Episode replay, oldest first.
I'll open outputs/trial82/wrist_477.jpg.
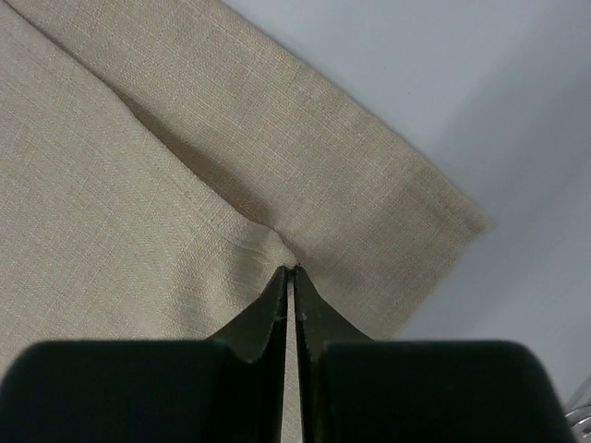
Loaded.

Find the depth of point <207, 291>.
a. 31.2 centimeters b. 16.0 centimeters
b. 16.0 centimeters
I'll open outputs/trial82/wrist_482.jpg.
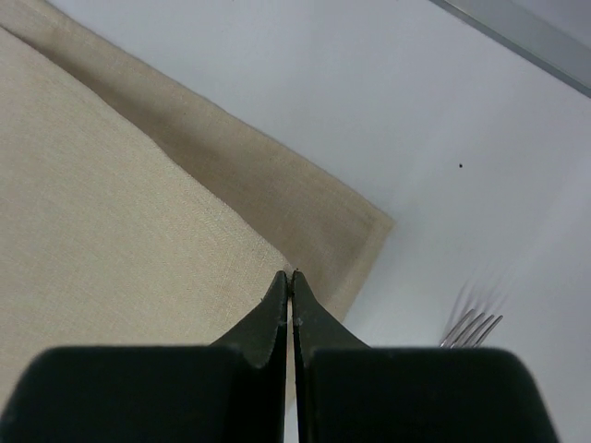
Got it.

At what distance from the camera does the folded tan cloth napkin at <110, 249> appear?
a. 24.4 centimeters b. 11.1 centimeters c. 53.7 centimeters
a. 24.4 centimeters
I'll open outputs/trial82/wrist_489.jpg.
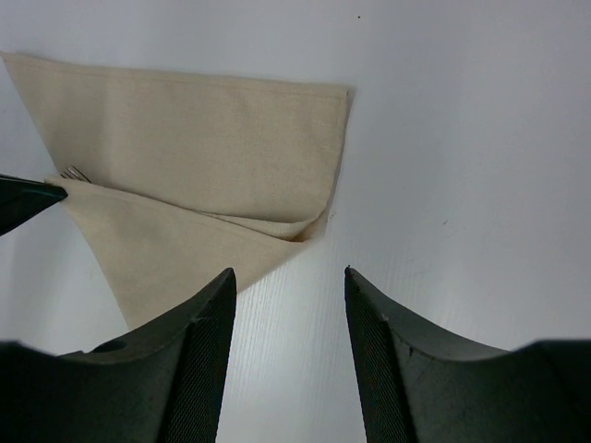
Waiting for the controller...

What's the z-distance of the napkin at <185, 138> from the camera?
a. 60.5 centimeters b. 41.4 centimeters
b. 41.4 centimeters
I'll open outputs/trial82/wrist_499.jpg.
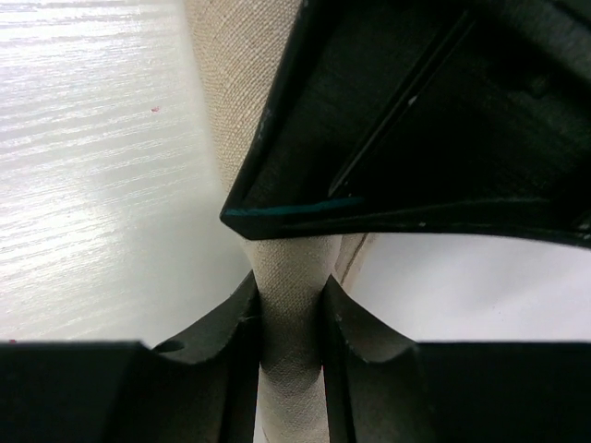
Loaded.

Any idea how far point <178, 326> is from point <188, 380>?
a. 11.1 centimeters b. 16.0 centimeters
a. 11.1 centimeters
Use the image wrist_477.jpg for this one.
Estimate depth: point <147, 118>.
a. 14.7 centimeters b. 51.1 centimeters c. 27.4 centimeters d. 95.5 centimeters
a. 14.7 centimeters
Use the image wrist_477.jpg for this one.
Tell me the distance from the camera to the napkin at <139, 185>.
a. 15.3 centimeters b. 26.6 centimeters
a. 15.3 centimeters
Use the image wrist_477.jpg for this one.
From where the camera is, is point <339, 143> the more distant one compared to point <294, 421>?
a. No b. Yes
b. Yes
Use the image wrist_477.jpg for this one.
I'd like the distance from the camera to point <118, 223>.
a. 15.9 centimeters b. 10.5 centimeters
a. 15.9 centimeters
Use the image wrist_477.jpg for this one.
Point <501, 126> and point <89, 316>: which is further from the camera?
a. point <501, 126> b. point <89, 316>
b. point <89, 316>
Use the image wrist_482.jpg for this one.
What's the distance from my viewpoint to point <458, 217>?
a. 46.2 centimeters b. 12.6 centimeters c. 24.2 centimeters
c. 24.2 centimeters
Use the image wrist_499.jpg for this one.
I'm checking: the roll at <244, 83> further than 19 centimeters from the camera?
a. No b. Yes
a. No
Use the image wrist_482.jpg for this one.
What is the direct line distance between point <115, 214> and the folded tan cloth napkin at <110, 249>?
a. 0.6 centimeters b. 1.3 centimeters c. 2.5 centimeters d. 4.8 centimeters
c. 2.5 centimeters
